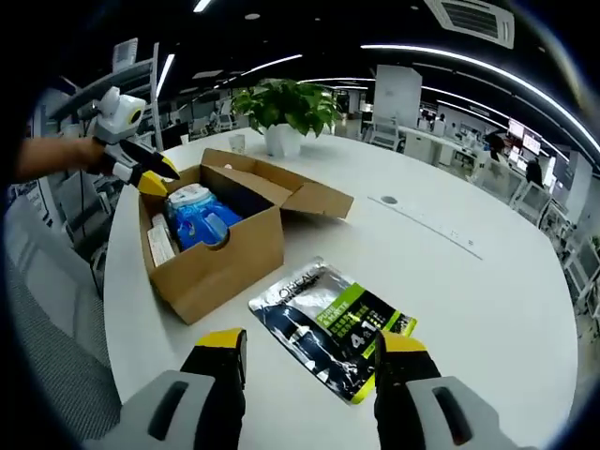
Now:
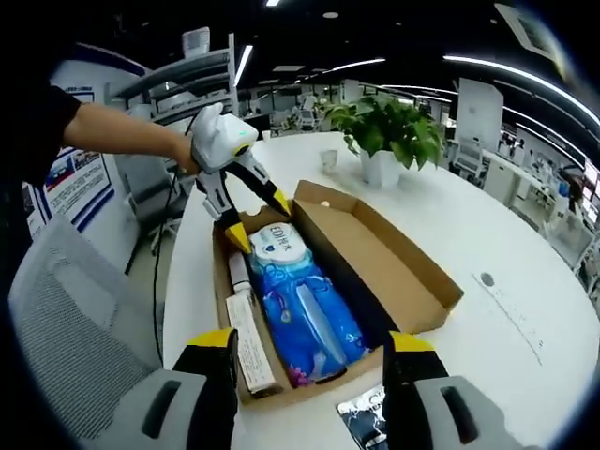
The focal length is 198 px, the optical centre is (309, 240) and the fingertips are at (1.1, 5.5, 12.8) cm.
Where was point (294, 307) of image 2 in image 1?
[198, 223]
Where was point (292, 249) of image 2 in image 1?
[198, 193]
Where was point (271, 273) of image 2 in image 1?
[182, 211]
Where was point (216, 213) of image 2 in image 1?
[127, 169]
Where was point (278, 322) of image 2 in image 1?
[187, 239]
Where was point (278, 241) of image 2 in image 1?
[189, 192]
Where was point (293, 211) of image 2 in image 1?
[201, 172]
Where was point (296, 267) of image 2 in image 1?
[202, 203]
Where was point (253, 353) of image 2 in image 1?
[164, 253]
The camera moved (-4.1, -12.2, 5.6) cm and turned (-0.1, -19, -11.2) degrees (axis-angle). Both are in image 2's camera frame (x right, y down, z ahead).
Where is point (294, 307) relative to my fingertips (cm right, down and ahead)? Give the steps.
Match in image 1: (198, 223)
Lens distortion: too large to triangulate
Depth: about 21.4 cm
Right of the camera: about -1.7 cm
Down from the camera: about 7.6 cm
Offset = (right, down, depth) - fingertips = (-1.7, 7.6, 21.4) - (1.1, 5.5, 12.8) = (-2.8, 2.1, 8.6) cm
Would the fingertips close on that exact spot? no
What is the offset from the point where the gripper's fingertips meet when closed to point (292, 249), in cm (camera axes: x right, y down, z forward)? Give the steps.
Match in image 1: (198, 193)
Lens distortion: too large to triangulate
Depth: about 28.5 cm
Right of the camera: about -2.6 cm
Down from the camera: about 1.3 cm
Offset = (right, down, depth) - fingertips = (-2.6, 1.3, 28.5) - (1.1, 5.5, 12.8) = (-3.7, -4.2, 15.7) cm
Would the fingertips close on that exact spot? no
